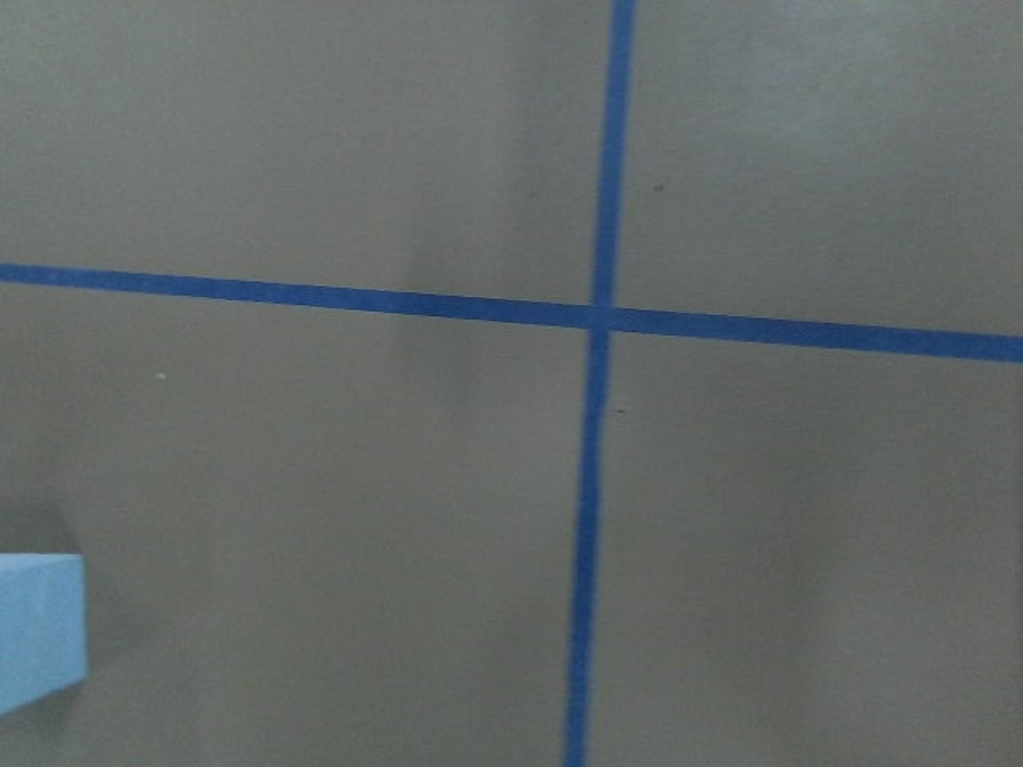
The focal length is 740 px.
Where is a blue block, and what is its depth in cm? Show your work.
Position in the image: (40, 584)
Edge pixels: (43, 555), (43, 695)
Apparent size = 695 − 555 = 140 px
True size ≈ 6.3 cm
Depth = focal length × true size ÷ apparent size = 740 × 6.3 ÷ 140 = 33.3 cm
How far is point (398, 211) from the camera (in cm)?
32.3
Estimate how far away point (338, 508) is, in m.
0.323
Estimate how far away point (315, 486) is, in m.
0.326
